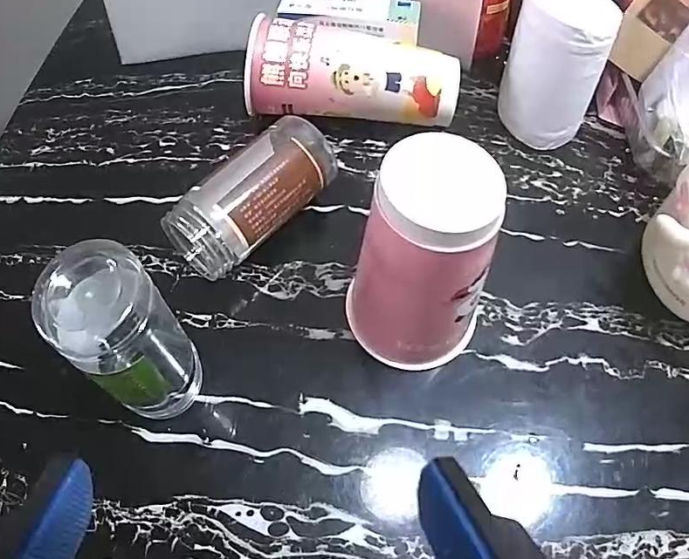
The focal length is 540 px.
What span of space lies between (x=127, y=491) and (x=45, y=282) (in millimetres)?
153

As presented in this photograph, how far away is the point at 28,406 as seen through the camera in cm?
32.2

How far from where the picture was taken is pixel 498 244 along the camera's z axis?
15.33 inches

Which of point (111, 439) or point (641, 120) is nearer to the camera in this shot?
point (111, 439)

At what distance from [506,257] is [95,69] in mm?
446

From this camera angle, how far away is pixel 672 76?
1.116 feet

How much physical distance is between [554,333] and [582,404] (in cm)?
5.3

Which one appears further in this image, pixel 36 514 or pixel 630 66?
pixel 630 66

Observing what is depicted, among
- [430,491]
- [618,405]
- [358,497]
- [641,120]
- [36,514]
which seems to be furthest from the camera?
[641,120]

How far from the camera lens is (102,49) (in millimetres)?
514

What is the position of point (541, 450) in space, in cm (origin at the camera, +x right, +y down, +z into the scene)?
(13.0, 10.6, 31.7)

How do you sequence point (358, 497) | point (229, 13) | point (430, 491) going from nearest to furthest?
point (430, 491), point (358, 497), point (229, 13)

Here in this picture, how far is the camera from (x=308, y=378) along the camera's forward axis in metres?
0.339

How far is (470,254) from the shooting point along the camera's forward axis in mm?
245

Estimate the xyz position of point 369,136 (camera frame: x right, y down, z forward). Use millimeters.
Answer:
(23, -120, 439)

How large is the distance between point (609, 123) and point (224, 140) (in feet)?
1.183

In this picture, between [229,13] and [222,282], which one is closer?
[222,282]

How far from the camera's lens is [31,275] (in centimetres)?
37.4

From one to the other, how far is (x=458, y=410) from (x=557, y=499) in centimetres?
8.9

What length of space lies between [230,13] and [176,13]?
0.053 m

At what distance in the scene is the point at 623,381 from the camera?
339 millimetres

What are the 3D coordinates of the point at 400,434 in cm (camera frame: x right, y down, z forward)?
(3.6, 9.5, 32.2)

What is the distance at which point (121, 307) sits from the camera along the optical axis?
8.79 inches
